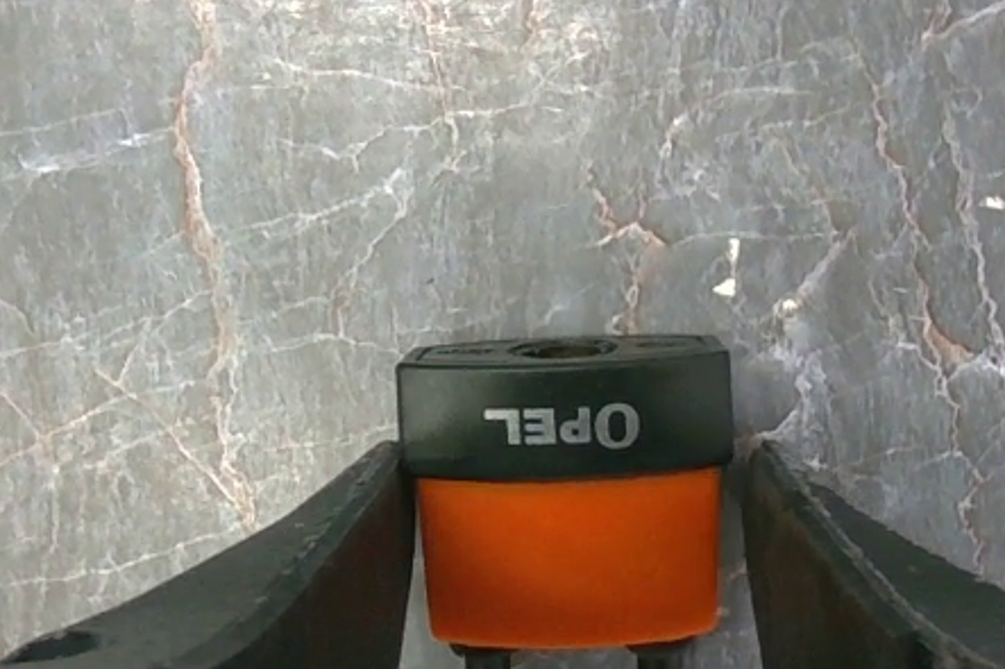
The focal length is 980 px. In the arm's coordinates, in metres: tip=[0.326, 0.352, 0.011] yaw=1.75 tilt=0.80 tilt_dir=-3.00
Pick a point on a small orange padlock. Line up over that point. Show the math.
Small orange padlock: at (563, 429)
Spot straight below the gripper: (579, 457)
Offset right in the picture ~ -0.003 m
Offset up in the picture ~ 0.008 m
Picture right, in the arm's axes = (cos(yaw), sin(yaw)) = (cos(1.75), sin(1.75)) = (-0.178, 0.984)
Picture up, in the arm's axes = (-sin(yaw), cos(yaw)) = (-0.984, -0.178)
Move = offset right * picture right + offset up * picture up = -0.003 * (-0.178, 0.984) + 0.008 * (-0.984, -0.178) = (-0.007, -0.004) m
Target = tip + move = (0.326, 0.352) + (-0.007, -0.004) = (0.319, 0.348) m
Length of the move = sqrt((-0.007)**2 + (-0.004)**2) = 0.008 m
Lined up already (within 0.02 m)? 0.008 < 0.02, so yes
